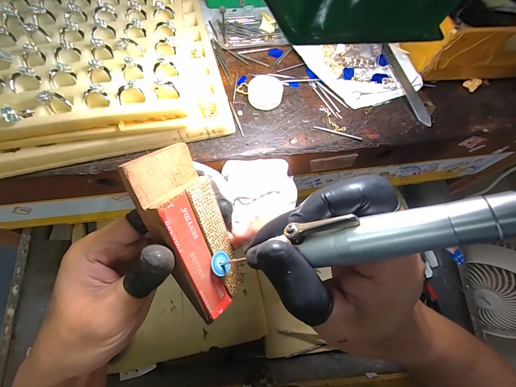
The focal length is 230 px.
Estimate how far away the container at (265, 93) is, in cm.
21.3
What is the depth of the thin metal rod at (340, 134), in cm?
20.4
